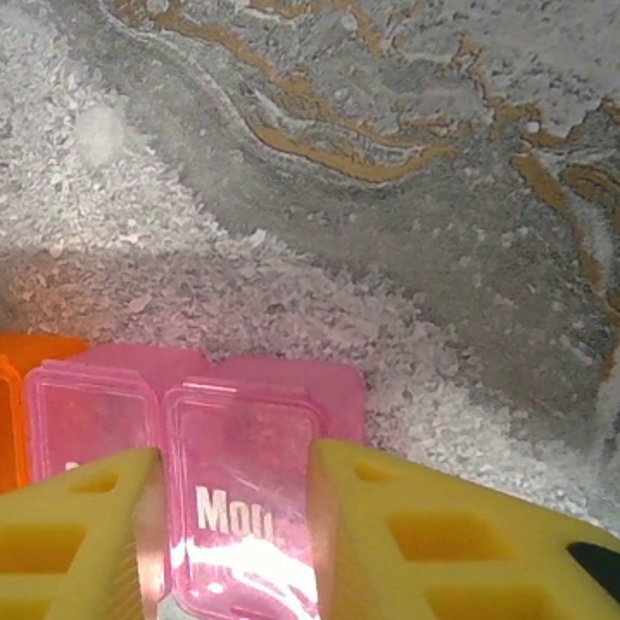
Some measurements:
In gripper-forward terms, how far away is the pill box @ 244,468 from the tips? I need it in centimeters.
0.5 centimeters
